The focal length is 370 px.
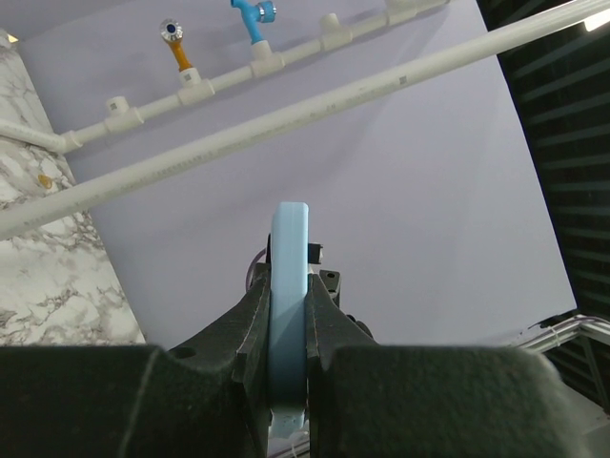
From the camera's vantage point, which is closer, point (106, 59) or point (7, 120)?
point (7, 120)

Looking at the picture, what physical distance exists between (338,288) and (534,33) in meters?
0.353

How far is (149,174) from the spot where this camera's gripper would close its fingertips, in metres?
0.278

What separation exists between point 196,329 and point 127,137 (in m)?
0.433

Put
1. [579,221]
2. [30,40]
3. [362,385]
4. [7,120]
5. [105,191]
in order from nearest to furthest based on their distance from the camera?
[362,385] < [105,191] < [7,120] < [30,40] < [579,221]

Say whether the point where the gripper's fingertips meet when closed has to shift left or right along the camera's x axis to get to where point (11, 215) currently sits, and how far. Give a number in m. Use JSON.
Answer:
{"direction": "left", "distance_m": 0.281}

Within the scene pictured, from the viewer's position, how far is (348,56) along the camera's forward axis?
78.5 cm

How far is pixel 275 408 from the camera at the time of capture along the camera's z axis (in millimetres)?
101

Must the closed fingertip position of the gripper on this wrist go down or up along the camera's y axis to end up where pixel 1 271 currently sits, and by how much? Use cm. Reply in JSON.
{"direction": "down", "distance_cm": 2.9}

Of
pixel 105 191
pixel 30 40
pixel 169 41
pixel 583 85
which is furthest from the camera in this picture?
pixel 583 85

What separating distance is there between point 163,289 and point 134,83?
17.21 inches

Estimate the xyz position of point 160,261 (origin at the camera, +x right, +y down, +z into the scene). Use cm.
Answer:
(-31.6, 6.0, 79.8)

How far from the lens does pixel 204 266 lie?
2.643 feet

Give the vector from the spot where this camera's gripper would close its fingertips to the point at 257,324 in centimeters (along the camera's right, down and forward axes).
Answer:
(-0.6, 0.4, -5.7)

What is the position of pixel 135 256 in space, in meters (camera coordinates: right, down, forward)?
(-0.368, 0.048, 0.794)

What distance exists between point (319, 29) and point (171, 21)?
0.301 metres

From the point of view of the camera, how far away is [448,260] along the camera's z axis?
2.742 ft

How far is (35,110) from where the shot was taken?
70.4 cm

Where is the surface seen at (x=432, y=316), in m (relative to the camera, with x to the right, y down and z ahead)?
(0.281, 0.186, 0.843)

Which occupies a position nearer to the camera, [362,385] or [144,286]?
[362,385]

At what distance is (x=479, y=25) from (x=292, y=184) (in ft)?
1.739

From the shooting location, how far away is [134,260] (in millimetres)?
794

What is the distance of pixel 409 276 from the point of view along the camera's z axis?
32.81 inches

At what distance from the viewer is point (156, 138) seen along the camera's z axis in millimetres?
779

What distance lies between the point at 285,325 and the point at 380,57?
80.2 centimetres

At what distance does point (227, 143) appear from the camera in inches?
14.78

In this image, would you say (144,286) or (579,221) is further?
(579,221)
